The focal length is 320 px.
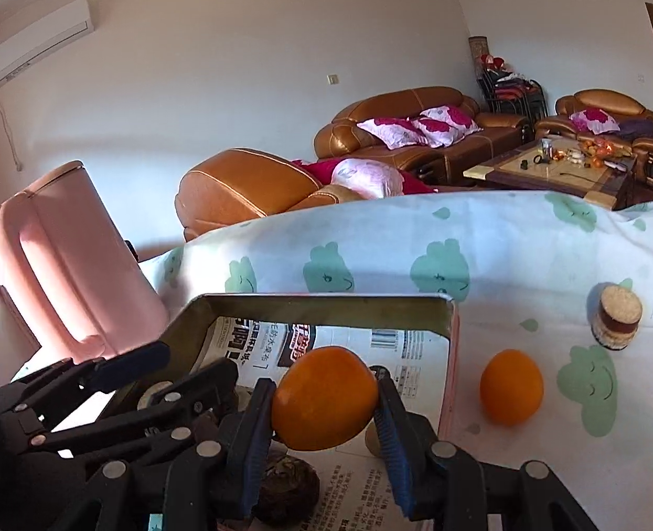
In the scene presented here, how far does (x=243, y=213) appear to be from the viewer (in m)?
1.148

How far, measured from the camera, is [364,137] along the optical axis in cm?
230.9

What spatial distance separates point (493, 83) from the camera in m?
3.072

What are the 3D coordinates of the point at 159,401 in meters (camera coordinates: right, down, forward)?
(-0.072, 0.056, 0.116)

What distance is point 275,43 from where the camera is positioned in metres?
2.139

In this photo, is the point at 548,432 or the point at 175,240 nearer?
the point at 548,432

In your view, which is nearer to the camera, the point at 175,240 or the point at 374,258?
the point at 374,258

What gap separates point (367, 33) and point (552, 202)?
3.219 meters

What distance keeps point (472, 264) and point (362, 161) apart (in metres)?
1.224

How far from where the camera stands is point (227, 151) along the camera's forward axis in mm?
1311

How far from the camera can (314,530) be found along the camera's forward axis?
11.4 cm

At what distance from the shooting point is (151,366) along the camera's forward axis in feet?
0.563

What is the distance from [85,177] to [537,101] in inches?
167.35

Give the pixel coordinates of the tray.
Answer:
[450,363]

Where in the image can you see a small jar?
(618, 322)

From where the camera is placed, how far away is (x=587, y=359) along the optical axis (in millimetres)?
147

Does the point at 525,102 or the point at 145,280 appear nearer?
the point at 145,280

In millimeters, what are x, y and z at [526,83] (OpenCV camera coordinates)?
(2325, -2226, 2811)

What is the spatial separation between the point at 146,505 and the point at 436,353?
0.177 metres
